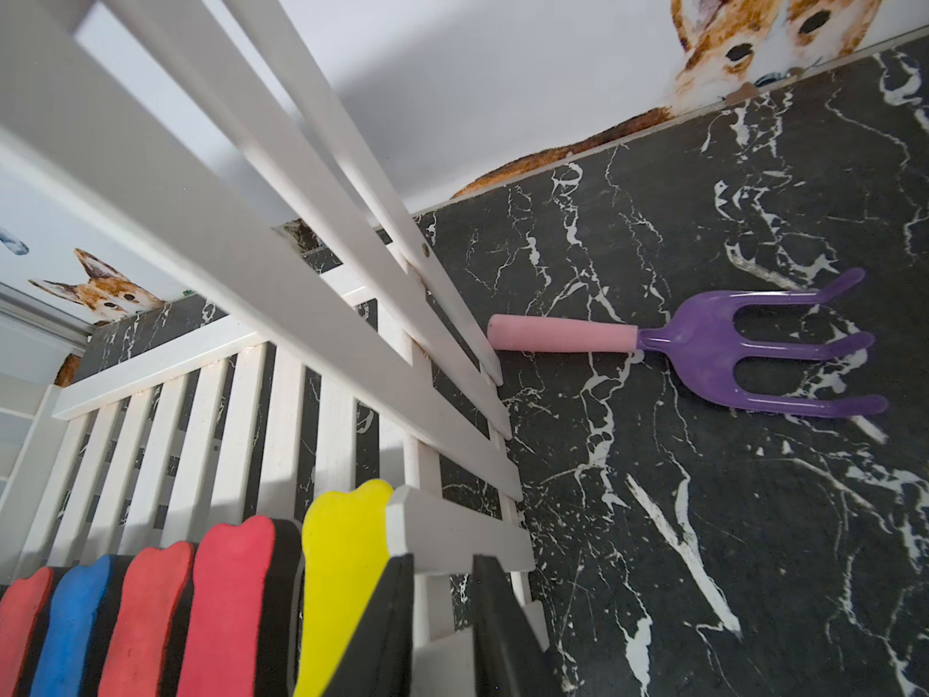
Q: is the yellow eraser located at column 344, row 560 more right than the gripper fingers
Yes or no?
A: No
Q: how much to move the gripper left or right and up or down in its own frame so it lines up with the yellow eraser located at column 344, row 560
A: 3.3 centimeters to the left, 2.4 centimeters down
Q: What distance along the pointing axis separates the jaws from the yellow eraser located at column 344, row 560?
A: 2.2 centimeters
